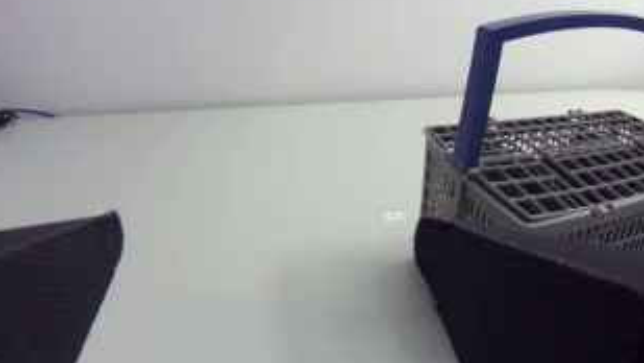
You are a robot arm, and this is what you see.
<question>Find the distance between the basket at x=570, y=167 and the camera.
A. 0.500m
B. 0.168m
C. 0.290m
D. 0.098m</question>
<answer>C</answer>
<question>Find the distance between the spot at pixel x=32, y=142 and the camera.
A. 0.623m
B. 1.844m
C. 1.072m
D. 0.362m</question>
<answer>A</answer>
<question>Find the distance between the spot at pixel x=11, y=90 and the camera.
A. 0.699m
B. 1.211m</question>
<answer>A</answer>
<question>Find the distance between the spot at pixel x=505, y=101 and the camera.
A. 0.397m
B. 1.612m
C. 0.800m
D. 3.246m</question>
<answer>C</answer>
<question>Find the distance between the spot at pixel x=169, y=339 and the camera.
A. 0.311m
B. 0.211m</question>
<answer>A</answer>
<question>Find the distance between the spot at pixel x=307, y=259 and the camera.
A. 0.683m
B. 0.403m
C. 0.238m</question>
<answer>B</answer>
